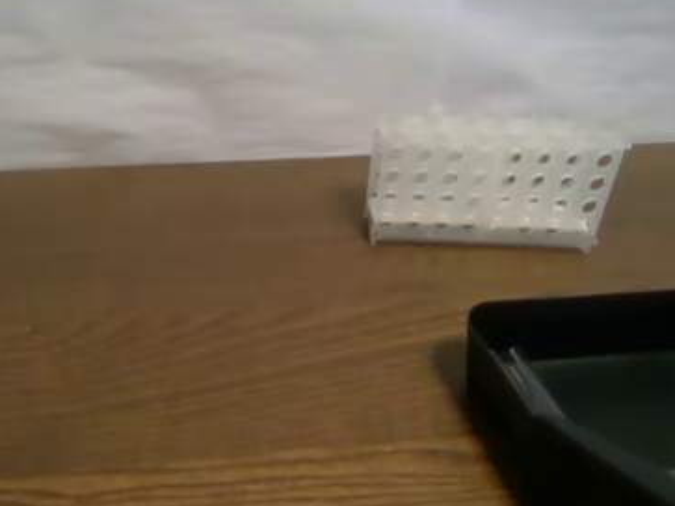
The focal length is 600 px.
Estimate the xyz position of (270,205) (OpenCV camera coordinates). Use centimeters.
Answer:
(-6.2, -4.3, 54.9)

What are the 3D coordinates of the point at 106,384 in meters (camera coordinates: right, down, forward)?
(-0.135, 0.078, 0.339)

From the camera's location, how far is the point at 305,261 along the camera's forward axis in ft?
1.554

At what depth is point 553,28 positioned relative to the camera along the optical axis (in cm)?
64.9

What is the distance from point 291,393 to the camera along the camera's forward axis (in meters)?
0.352

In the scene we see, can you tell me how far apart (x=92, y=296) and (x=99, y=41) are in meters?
0.267

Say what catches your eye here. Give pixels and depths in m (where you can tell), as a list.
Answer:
- tray (532, 430)
- rack (493, 185): 0.509 m

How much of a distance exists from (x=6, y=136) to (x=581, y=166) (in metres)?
0.522

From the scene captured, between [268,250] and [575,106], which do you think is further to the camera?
[575,106]

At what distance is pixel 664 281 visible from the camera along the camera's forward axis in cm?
50.1

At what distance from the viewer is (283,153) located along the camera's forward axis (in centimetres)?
64.3

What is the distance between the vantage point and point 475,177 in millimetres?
503

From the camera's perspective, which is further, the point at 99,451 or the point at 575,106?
the point at 575,106

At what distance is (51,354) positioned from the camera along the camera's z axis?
355mm

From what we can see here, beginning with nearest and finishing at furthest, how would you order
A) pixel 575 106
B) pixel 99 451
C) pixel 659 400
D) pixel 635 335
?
pixel 99 451 → pixel 659 400 → pixel 635 335 → pixel 575 106

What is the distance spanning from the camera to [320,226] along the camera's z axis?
52.6cm

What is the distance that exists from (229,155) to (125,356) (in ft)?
1.038

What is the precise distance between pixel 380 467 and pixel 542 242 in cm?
28.3
